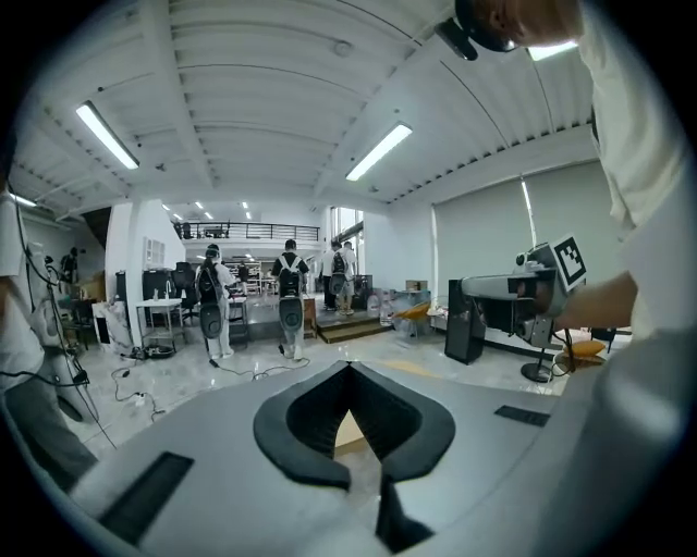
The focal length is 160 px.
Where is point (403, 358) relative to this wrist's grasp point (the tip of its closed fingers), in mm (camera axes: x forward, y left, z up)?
(1975, -721, -1107)

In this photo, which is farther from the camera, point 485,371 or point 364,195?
point 364,195

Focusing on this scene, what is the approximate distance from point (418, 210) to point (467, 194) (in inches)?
42.48

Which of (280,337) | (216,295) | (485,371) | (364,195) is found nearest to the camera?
(485,371)

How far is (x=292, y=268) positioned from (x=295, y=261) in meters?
0.137

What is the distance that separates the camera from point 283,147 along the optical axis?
1849mm

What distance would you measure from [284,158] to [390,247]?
3102mm

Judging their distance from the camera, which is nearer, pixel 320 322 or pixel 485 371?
pixel 485 371

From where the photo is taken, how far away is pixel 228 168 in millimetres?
2032

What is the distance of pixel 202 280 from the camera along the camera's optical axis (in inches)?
65.88

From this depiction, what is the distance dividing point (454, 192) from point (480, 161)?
703mm

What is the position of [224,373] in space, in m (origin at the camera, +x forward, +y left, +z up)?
(1.529, 1.544, -1.204)

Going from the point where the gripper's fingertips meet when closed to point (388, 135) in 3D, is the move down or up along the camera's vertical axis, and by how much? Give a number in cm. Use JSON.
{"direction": "up", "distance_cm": 150.2}

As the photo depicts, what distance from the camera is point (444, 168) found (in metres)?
2.307

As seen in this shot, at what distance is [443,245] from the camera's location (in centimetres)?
298.7

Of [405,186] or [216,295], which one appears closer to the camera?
[216,295]

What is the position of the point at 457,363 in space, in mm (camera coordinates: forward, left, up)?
(1755, -1386, -1152)

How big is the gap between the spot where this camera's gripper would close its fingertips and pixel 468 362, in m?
2.427

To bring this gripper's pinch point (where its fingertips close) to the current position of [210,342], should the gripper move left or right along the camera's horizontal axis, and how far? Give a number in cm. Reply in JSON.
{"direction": "left", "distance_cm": 198.3}

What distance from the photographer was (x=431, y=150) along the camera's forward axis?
75.71 inches

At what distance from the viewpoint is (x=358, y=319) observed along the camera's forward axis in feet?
11.135

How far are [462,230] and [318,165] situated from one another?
2705 mm

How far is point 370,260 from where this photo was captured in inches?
193.94

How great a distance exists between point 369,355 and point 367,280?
2172mm

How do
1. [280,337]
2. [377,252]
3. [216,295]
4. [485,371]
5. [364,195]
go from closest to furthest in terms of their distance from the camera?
[485,371]
[216,295]
[280,337]
[364,195]
[377,252]

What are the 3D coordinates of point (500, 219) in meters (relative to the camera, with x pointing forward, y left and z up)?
(2.000, -2.382, 0.904)

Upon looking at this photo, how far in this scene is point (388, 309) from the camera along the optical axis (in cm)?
328.9
